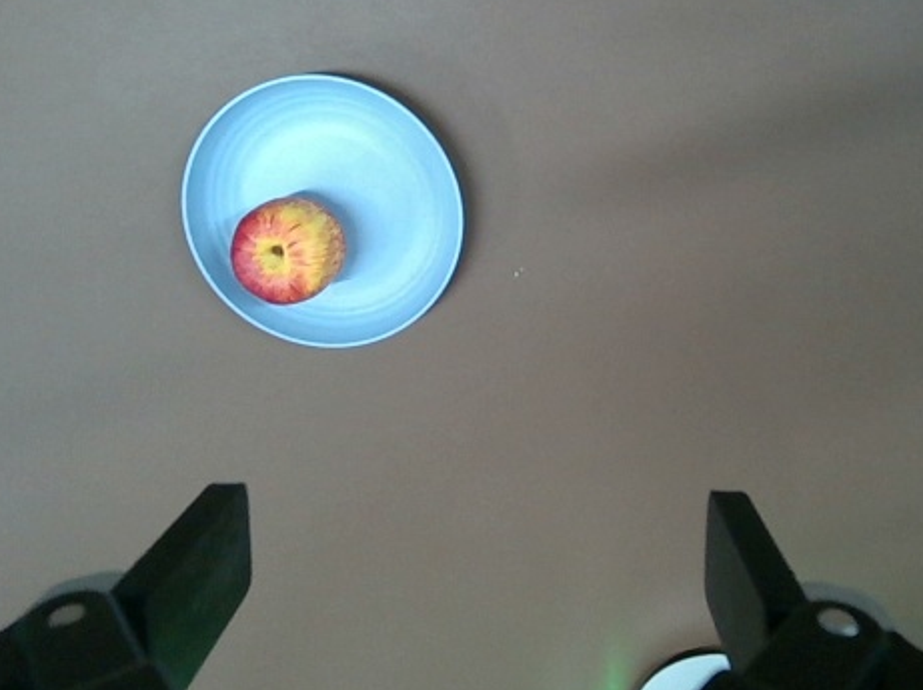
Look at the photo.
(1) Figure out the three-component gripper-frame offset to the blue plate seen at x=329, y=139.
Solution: Left by 132 millimeters, up by 101 millimeters and forward by 395 millimeters.
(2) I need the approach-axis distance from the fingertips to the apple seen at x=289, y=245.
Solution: About 352 millimeters.
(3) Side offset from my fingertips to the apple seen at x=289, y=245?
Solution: Left by 149 millimeters.
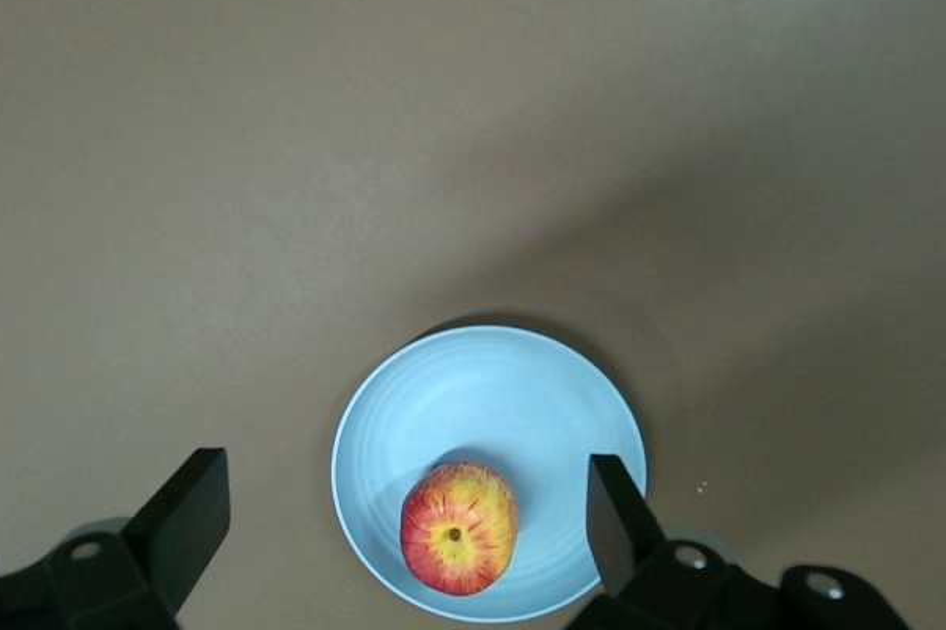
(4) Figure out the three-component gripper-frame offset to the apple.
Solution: Right by 17 millimeters, down by 99 millimeters and forward by 177 millimeters.
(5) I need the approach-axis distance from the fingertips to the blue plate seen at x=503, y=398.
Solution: About 229 millimeters.
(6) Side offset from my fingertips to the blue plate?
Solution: Right by 46 millimeters.
